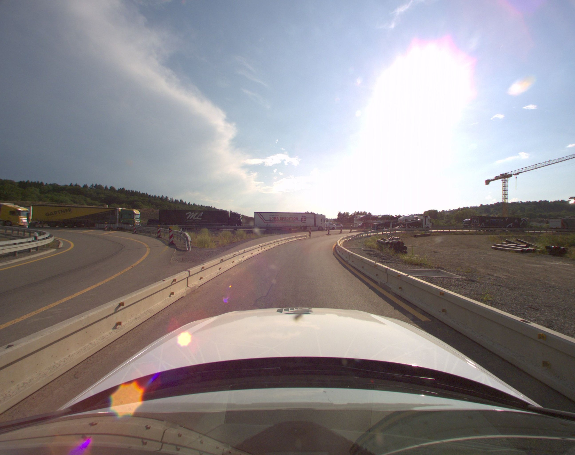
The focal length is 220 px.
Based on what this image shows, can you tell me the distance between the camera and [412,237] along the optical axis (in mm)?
41255

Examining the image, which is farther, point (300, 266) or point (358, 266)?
point (300, 266)

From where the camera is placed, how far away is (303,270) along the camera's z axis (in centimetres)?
782

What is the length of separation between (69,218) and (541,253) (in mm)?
67173

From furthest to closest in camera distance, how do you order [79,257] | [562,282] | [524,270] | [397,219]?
[397,219] → [79,257] → [524,270] → [562,282]

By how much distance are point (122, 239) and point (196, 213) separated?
22.0 m

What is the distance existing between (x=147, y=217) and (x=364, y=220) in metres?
62.3

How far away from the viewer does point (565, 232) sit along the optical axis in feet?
184

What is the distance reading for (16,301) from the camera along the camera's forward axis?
4.63 m

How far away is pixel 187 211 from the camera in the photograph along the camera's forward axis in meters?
44.4

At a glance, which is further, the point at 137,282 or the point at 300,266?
the point at 300,266

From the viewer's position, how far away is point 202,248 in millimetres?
15601

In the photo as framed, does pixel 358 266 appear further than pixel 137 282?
Yes

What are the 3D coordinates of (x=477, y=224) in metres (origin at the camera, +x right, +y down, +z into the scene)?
(51.69, -0.45, 59.62)

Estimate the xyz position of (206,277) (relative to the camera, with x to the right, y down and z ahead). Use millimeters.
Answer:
(-2356, 1400, 5991)

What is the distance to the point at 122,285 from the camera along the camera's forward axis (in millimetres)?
5756

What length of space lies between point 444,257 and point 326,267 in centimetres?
960

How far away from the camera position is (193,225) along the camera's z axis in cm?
4467

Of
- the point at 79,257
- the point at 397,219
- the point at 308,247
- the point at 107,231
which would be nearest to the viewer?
the point at 79,257

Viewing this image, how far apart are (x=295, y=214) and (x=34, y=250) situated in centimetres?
3891

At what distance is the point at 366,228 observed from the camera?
53235mm

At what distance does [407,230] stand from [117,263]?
57204 mm

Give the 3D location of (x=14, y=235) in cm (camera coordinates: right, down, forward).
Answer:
(-3387, 117, 2632)
